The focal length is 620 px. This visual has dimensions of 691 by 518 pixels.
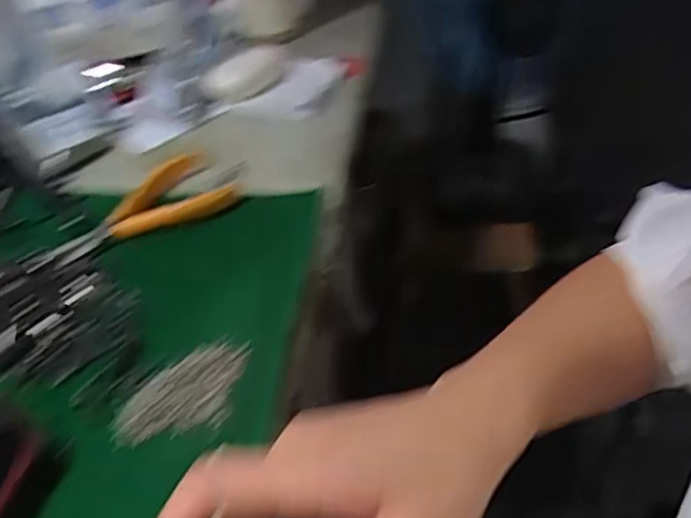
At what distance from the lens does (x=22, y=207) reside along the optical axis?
53.3 cm

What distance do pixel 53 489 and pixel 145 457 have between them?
0.045 m

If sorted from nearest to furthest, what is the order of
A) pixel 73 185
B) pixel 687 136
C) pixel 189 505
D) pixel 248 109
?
pixel 189 505 < pixel 73 185 < pixel 248 109 < pixel 687 136

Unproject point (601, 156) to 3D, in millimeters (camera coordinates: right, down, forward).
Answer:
(481, -192, 1169)

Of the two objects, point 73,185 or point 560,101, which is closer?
point 73,185

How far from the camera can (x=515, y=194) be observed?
3.766ft

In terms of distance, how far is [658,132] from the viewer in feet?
4.022

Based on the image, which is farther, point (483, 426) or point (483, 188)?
point (483, 188)

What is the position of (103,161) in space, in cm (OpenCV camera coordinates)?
(-22.1, -8.9, 56.9)

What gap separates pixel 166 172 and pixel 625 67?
0.925 m

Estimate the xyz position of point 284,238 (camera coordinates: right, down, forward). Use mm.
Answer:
(-50, -17, 516)

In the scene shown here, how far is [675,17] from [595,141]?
0.266 m

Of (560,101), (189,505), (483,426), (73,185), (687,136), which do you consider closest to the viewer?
(189,505)

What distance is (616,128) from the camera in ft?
3.786

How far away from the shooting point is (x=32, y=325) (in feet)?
1.288

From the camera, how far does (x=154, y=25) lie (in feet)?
2.344

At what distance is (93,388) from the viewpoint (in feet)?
1.181

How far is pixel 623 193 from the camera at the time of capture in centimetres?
122.5

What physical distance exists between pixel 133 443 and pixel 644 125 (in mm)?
1161

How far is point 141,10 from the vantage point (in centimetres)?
70.5

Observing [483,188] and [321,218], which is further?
[483,188]

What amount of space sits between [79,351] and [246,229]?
0.576 ft

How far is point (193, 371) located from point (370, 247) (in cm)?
80.6
